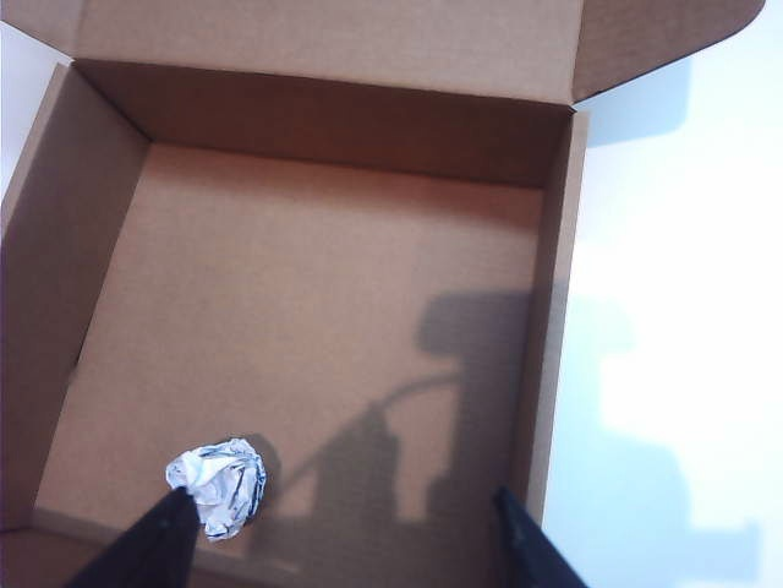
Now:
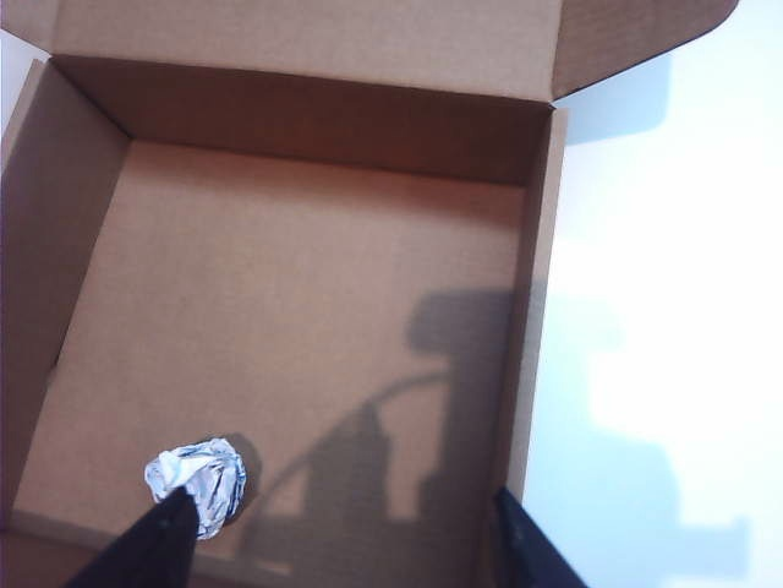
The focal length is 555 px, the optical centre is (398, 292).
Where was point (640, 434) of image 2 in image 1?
[659, 438]
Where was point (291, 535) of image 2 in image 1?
[309, 536]
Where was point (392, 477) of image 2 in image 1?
[409, 478]
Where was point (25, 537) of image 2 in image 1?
[46, 535]
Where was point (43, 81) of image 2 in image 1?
[65, 84]
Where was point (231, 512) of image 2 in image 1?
[252, 512]
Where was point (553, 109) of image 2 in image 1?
[574, 112]
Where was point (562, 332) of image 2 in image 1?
[580, 335]
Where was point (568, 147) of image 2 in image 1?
[588, 150]
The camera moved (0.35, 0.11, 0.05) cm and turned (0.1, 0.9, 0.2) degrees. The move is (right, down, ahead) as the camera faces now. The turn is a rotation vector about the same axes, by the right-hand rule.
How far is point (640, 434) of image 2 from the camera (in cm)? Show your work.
In image 1: (659, 438)
Lens distortion: small
Without the rotation = (659, 438) rotated by (-0.1, -0.9, -0.2) degrees = (649, 437)
Shift in x = 649 − 640 = 9 px, too small to triangulate
Estimated depth ≈ 21.9 cm
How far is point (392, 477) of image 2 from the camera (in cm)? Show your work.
In image 1: (409, 478)
Lens distortion: small
Without the rotation = (409, 478) rotated by (-0.1, -0.9, -0.2) degrees = (401, 479)
Shift in x = 401 − 392 = 9 px, too small to triangulate
Estimated depth ≈ 22.2 cm
